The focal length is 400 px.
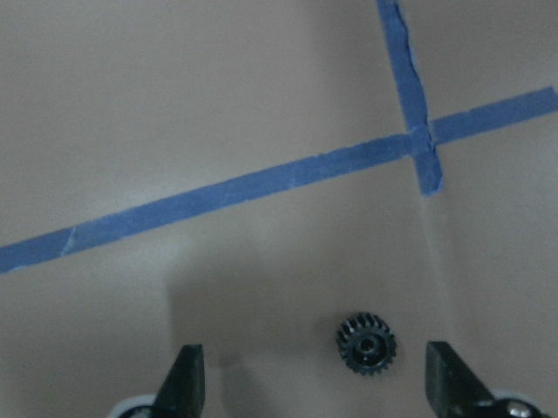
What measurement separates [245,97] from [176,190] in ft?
0.144

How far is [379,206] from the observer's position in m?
0.158

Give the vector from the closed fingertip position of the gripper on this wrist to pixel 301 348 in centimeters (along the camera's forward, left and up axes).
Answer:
(0.3, 0.4, 0.2)

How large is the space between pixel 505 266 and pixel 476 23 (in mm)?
95

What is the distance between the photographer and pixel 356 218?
0.520 ft

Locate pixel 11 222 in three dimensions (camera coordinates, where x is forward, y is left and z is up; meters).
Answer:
(0.153, 0.102, -0.004)

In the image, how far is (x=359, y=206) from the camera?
0.158m

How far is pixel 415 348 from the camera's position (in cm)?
16.4

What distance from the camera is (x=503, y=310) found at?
0.165m

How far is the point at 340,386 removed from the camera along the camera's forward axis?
165 millimetres

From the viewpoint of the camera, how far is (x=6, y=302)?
156 mm

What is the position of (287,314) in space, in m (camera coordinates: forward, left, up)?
(0.161, -0.002, -0.042)

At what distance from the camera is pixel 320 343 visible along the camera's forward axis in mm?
163

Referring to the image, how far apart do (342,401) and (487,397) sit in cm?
7.2

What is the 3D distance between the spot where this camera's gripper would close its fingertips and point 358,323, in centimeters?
2.2

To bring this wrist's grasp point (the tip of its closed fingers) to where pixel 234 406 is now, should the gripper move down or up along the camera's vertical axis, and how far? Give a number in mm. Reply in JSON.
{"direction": "down", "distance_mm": 22}

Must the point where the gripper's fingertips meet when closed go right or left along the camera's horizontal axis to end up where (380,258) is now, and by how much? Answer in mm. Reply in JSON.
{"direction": "right", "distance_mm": 27}

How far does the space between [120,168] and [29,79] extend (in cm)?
4.6

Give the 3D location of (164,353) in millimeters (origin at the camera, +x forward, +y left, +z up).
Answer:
(161, 46, -57)

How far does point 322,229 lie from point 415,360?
0.185 feet

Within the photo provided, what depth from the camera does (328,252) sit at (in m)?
0.159

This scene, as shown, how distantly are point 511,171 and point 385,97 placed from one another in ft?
0.191
